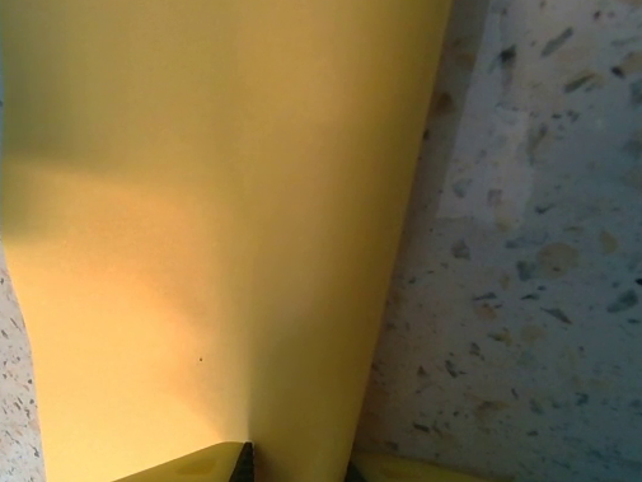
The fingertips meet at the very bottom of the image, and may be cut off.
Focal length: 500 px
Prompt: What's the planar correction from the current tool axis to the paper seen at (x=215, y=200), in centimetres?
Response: 1.4 centimetres left and 4.8 centimetres up

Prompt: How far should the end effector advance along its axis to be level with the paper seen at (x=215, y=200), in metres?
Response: 0.012 metres

